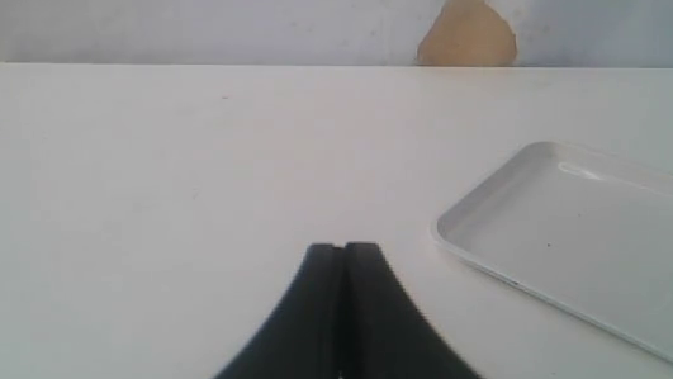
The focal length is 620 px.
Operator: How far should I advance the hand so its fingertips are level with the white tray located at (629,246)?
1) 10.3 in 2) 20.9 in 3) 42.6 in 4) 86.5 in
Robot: 1
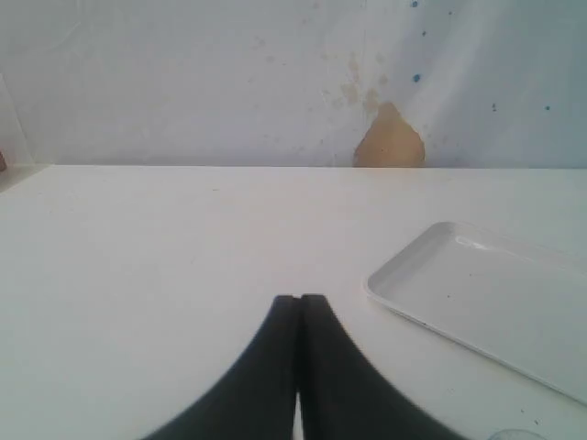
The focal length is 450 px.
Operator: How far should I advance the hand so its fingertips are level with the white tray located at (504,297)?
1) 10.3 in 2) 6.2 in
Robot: 1
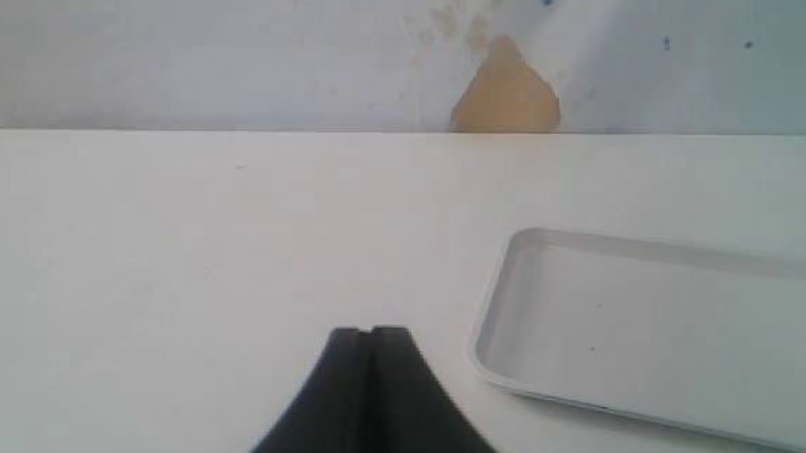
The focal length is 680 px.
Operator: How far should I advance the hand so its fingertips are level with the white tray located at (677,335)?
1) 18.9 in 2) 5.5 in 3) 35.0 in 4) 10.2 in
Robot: 4
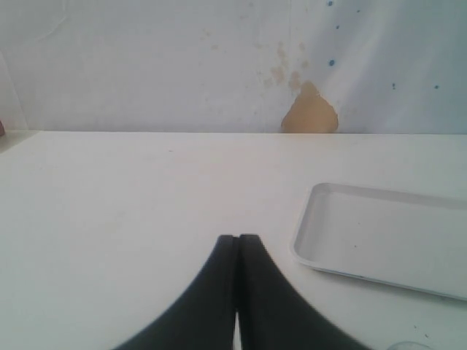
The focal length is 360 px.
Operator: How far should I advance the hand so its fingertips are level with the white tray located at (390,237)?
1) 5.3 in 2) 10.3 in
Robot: 2
